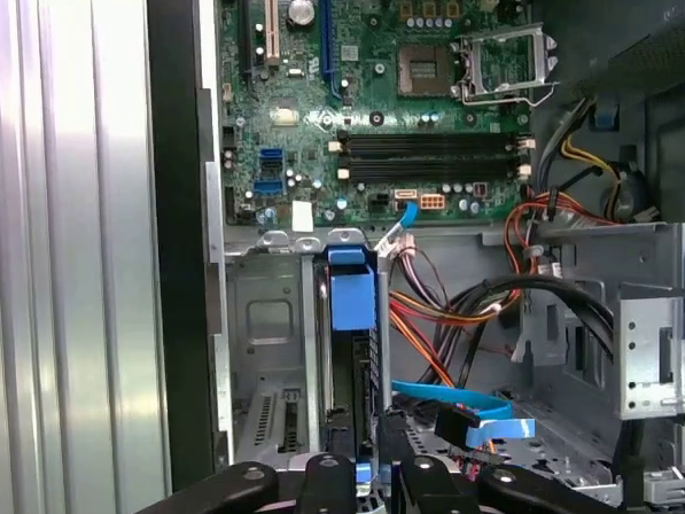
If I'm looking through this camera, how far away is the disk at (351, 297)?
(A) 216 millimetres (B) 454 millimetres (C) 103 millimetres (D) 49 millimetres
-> A
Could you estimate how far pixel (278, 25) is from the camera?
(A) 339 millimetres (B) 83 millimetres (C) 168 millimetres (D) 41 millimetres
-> A
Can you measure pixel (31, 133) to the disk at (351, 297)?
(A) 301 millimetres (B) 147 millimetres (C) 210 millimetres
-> A
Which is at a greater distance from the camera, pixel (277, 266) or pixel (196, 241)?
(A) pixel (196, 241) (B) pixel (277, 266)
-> B
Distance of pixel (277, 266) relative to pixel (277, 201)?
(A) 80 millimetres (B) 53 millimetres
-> B
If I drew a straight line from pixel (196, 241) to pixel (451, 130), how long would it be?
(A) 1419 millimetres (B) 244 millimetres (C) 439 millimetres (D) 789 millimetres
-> B
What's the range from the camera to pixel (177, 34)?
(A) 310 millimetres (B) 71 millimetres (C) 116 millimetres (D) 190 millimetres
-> D
